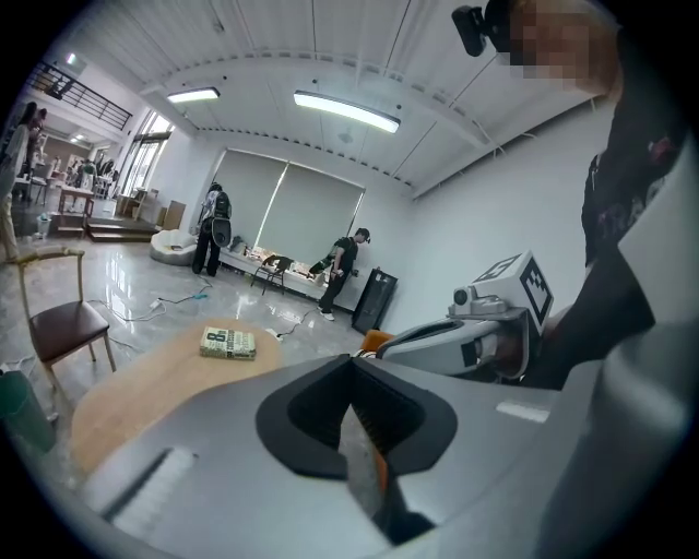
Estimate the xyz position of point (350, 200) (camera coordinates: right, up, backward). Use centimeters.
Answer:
(-0.3, 160.7, -326.8)

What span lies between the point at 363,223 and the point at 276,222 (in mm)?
1800

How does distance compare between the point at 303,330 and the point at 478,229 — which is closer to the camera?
the point at 478,229

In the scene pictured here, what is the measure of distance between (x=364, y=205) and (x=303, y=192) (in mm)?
1310

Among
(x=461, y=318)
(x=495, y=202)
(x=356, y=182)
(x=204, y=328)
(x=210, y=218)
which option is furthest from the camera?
(x=356, y=182)

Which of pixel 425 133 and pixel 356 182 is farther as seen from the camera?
pixel 356 182

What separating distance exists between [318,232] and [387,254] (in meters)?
1.500

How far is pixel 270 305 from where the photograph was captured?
2.376 metres

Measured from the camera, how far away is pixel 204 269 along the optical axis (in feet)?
8.174

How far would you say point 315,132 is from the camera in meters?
2.351

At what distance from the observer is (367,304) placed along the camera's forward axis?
2694mm

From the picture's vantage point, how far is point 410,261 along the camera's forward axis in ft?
9.084

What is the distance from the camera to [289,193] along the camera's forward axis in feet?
10.319

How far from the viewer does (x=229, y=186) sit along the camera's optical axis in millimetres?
2980

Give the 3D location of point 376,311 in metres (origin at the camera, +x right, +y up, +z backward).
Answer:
(0.419, -0.561, -2.602)

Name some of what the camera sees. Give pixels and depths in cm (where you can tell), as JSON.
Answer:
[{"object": "table", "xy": [154, 383]}, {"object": "book", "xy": [227, 344], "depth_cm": 63.9}]

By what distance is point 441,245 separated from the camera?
201.4 centimetres

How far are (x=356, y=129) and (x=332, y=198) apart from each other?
56.50 inches
